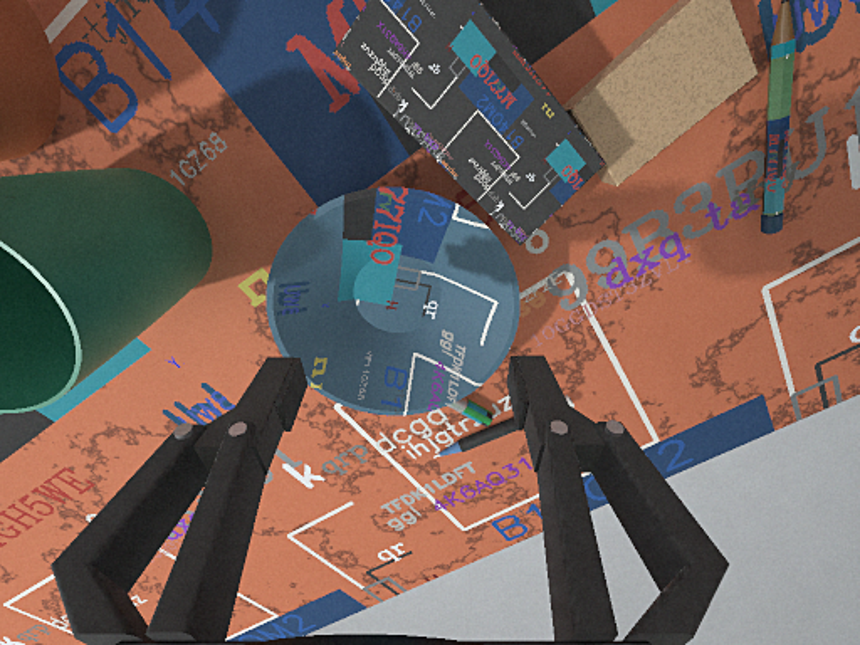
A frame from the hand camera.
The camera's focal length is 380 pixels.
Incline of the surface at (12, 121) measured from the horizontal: 85°
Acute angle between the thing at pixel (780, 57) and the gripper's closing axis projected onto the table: 70°
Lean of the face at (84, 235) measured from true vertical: 0°
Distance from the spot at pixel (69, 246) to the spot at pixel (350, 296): 11.3 cm
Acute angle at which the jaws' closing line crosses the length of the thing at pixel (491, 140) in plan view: 44°
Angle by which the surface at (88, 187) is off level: 88°
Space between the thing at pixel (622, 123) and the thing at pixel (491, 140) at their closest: 0.5 cm
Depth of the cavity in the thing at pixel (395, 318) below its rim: 2.9 cm
